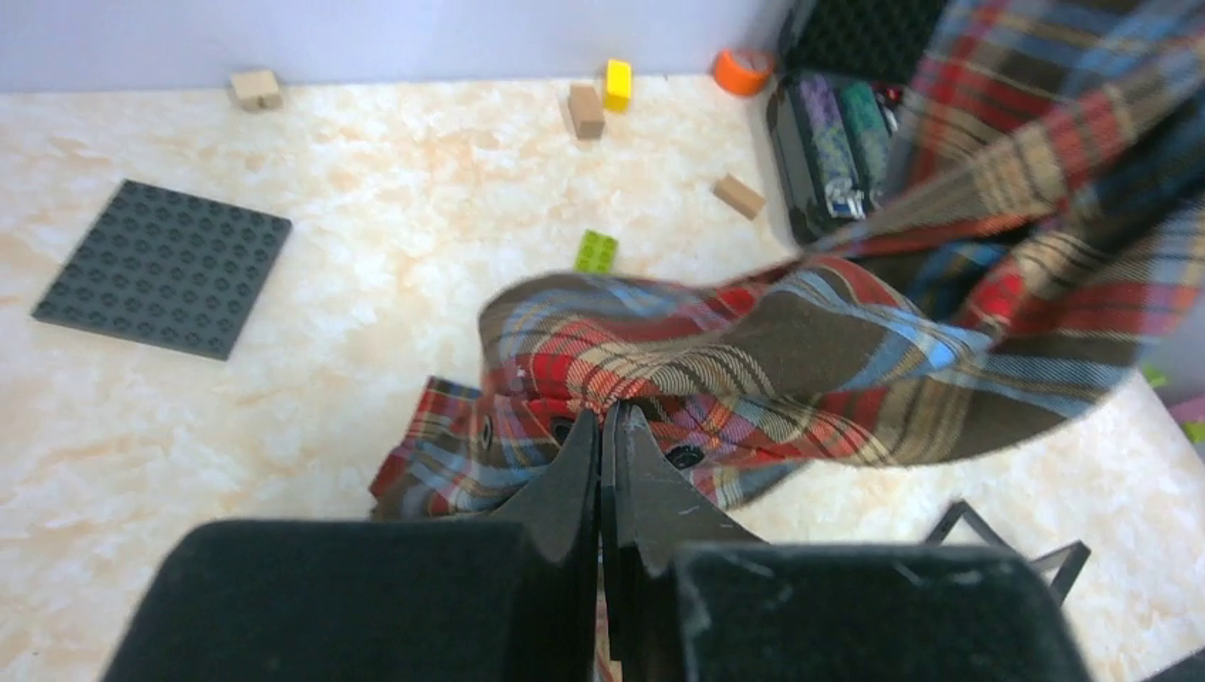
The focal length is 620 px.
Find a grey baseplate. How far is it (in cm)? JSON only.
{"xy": [165, 267], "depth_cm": 45.8}
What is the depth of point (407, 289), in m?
0.507
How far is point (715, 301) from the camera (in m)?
0.202
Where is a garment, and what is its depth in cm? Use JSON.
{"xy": [796, 355], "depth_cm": 17.2}
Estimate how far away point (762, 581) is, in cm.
3.2
